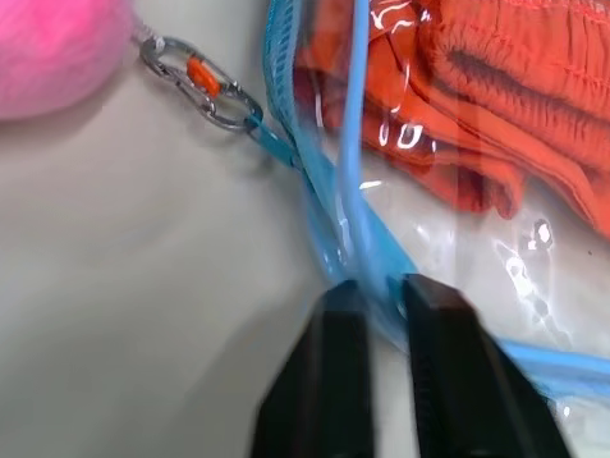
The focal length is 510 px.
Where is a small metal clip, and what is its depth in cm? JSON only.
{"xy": [215, 95], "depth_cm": 12.8}
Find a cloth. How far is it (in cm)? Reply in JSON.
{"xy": [605, 86], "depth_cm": 12.6}
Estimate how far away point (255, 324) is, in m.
0.118
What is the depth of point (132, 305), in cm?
11.1
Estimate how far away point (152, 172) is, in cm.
12.3
